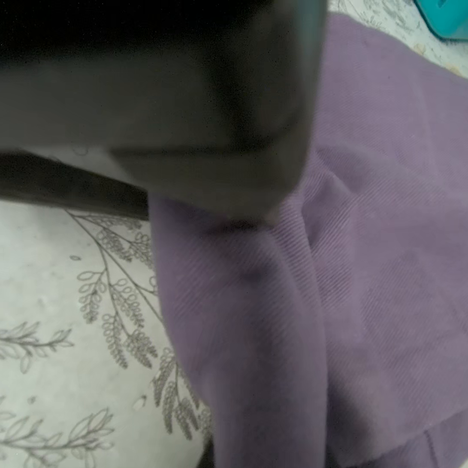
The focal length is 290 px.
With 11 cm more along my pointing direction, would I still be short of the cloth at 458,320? no
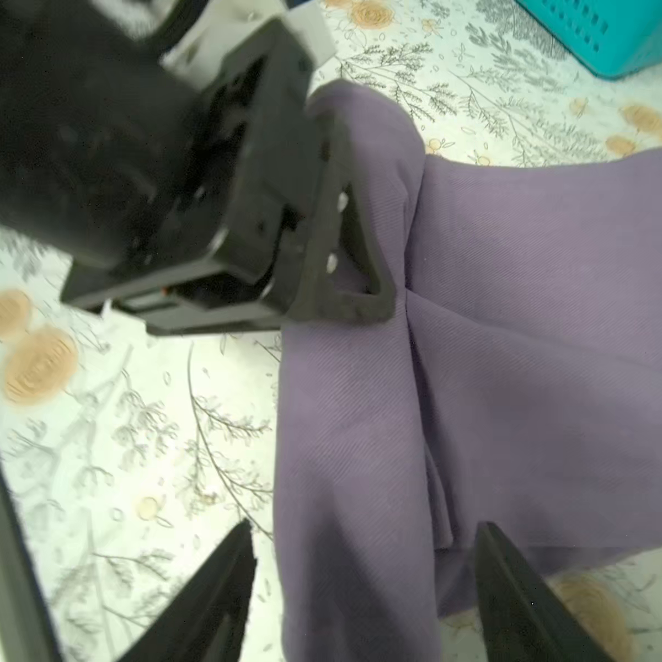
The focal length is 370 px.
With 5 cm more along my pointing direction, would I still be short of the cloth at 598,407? yes
